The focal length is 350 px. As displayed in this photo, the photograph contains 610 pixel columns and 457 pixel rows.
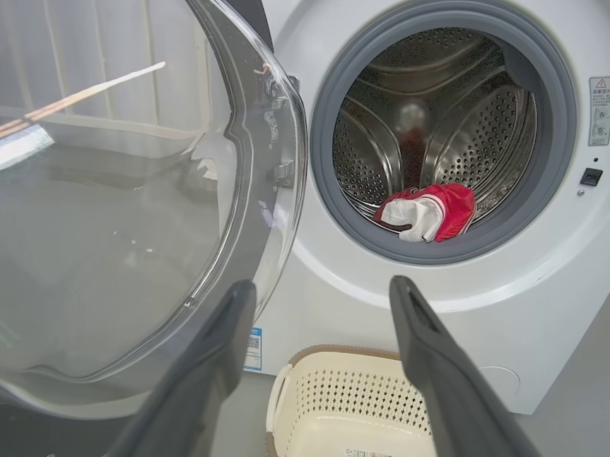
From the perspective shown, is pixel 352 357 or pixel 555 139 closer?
pixel 555 139

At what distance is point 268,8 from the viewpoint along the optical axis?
345 mm

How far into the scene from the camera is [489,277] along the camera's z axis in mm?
473

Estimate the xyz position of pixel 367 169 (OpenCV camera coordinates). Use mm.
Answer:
(122, -114, 655)

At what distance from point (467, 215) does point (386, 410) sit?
13.58 inches

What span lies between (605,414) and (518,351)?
276mm

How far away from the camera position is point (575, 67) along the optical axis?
33.3 centimetres

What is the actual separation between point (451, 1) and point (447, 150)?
371 millimetres

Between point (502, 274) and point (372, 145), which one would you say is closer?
point (502, 274)

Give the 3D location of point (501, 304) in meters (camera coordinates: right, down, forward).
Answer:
(0.281, 0.109, 0.469)

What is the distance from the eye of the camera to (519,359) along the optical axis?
20.06 inches

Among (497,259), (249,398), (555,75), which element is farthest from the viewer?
(249,398)

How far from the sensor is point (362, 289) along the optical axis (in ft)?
1.678

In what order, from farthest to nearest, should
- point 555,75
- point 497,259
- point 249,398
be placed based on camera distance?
point 249,398, point 497,259, point 555,75

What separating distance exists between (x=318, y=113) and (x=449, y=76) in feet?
1.116

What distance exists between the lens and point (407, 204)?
1.668 feet

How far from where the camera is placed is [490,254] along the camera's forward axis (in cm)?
46.0

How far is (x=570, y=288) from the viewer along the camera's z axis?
438mm

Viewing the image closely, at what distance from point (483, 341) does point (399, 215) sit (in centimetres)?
23.1

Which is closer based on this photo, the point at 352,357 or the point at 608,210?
the point at 608,210

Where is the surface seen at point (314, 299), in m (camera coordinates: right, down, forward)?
(0.014, 0.107, 0.513)

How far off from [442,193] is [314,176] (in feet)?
0.663

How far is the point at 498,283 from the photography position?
0.472 m
